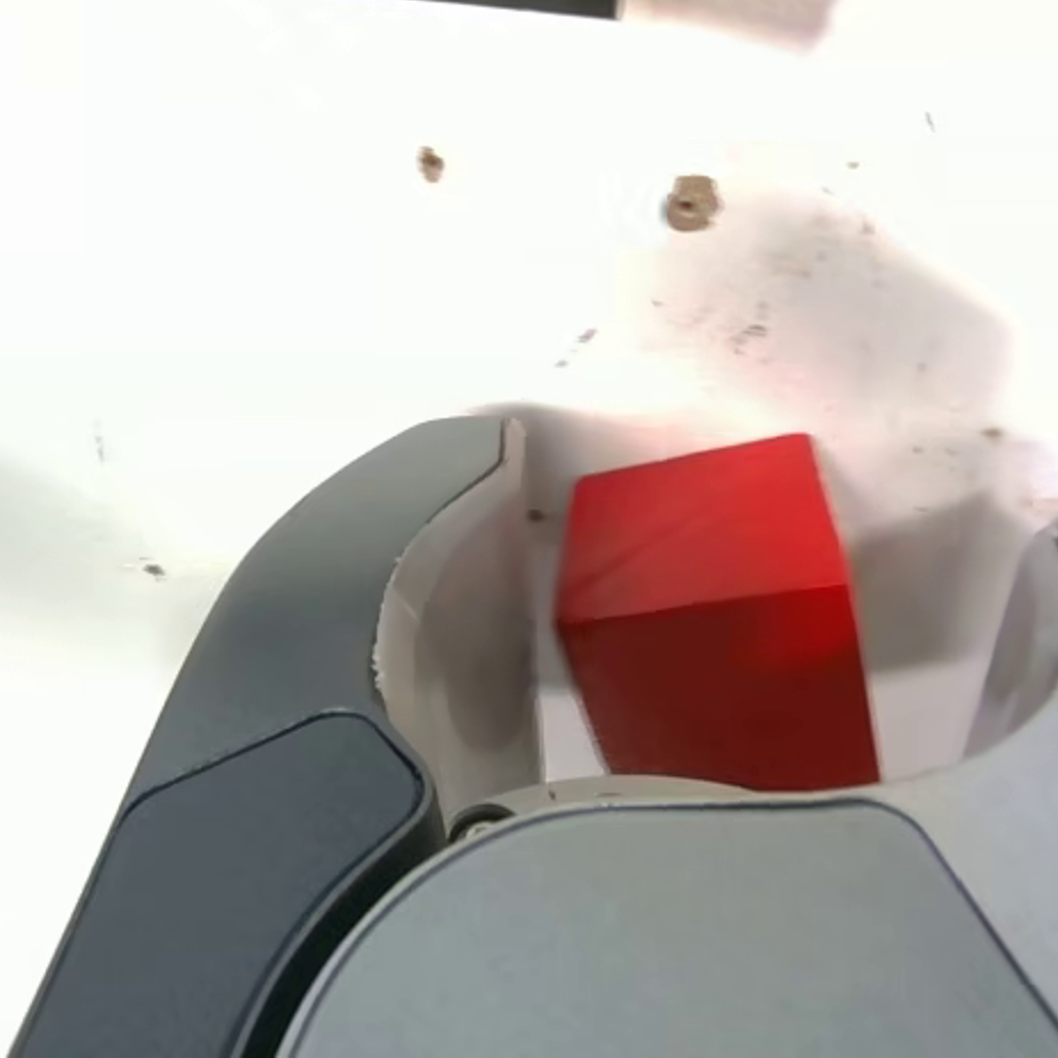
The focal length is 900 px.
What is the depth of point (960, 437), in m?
0.142
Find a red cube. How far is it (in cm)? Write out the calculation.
Location: (752, 640)
Edge pixels: (568, 651), (850, 605)
Apparent span = sqrt((850 - 568)^2 + (651 - 605)^2) = 286 px
Physical span: about 3.7 cm
Distance = focal length * physical span / apparent span = 900 * 3.7 / 286 = 11.6 cm
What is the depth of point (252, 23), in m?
0.124
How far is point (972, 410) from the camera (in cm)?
13.9
